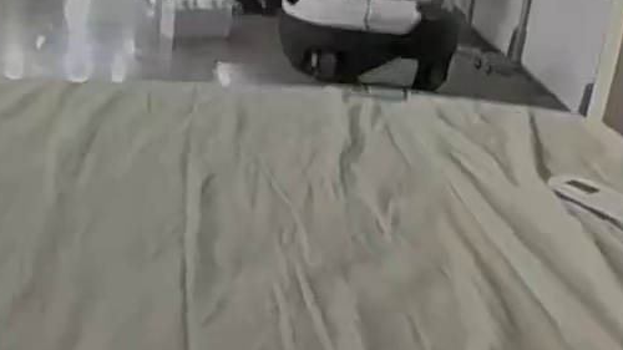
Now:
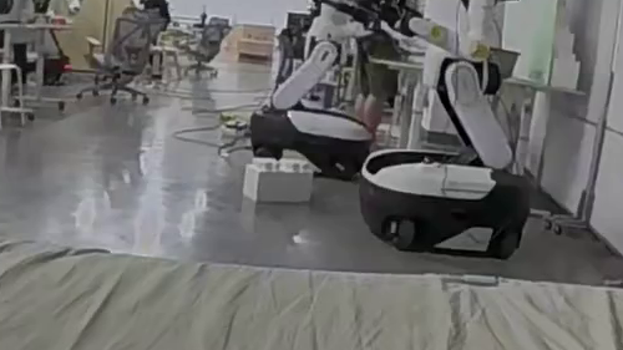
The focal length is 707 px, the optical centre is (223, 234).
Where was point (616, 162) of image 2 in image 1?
[549, 1]
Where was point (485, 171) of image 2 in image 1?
[410, 3]
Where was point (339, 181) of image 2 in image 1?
[261, 17]
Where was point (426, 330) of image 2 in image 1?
[318, 141]
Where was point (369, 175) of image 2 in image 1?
[289, 7]
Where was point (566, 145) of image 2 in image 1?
out of view
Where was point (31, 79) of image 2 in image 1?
out of view
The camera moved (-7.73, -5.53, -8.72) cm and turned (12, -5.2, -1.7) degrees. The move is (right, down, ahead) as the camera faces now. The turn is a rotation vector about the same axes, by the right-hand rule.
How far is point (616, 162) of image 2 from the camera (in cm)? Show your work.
Same point in image 1: (549, 1)
Lens distortion: too large to triangulate
Depth by eye ≈ 298.5 cm
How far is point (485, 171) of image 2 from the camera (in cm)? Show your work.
Same point in image 1: (410, 3)
Lens distortion: too large to triangulate
Depth by eye ≈ 277.8 cm
